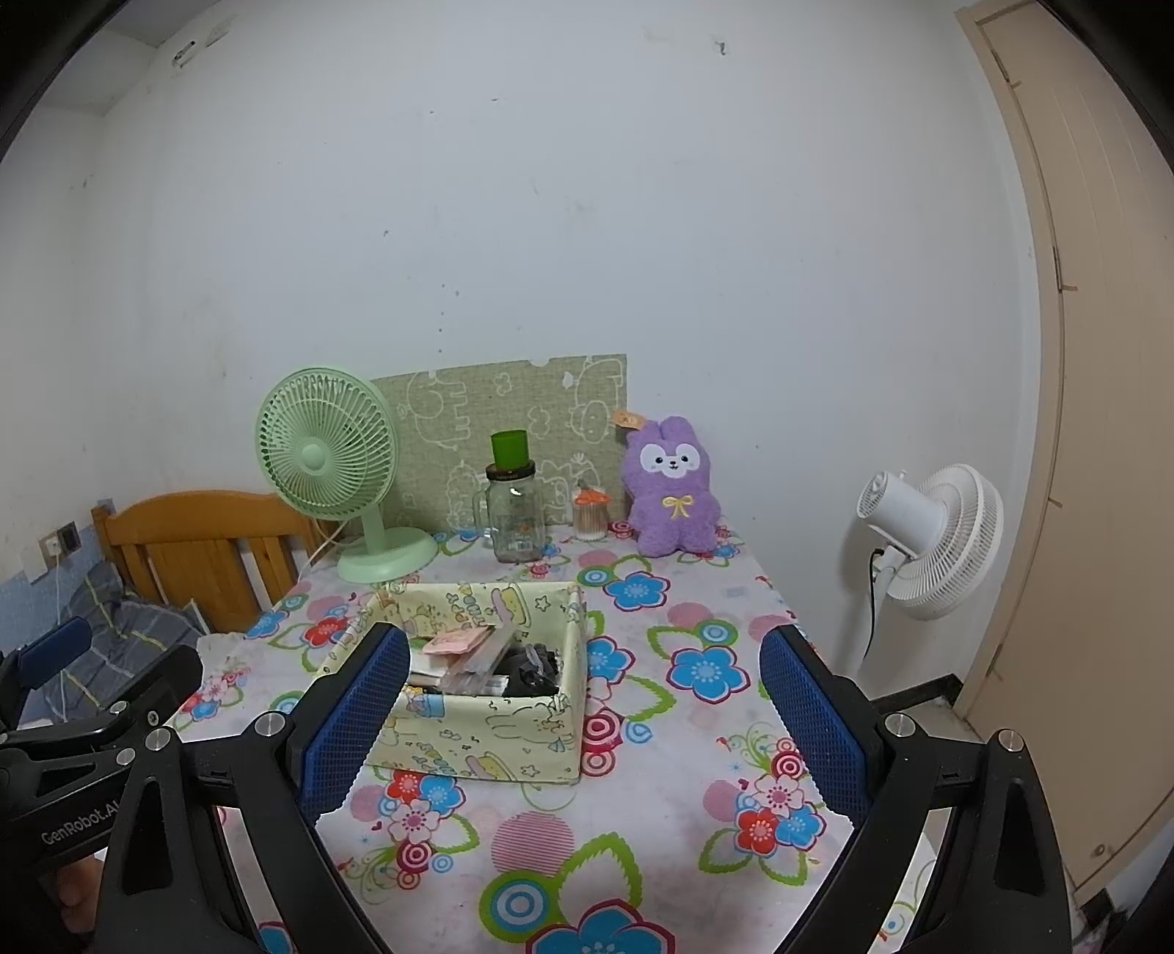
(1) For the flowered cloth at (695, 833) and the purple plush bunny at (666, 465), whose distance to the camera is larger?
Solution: the purple plush bunny
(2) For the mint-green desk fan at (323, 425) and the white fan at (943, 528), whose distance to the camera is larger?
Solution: the white fan
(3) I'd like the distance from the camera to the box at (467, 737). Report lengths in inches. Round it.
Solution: 11 inches
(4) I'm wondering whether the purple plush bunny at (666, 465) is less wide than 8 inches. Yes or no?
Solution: yes
